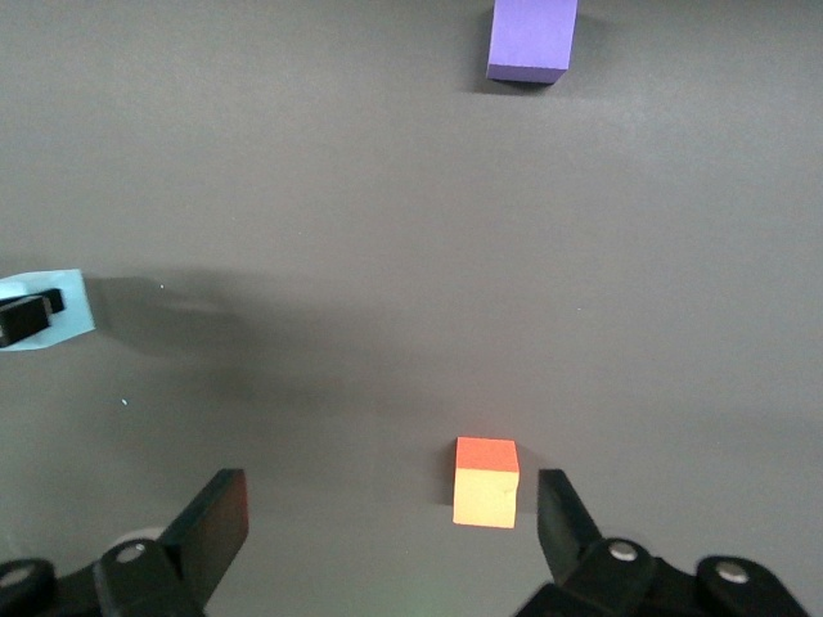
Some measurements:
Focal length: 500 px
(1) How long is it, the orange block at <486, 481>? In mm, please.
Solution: 84 millimeters
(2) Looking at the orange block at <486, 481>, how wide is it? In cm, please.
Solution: 6.0 centimeters
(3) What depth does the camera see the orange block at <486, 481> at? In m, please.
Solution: 0.463 meters
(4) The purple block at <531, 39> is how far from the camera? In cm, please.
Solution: 37.3 centimeters
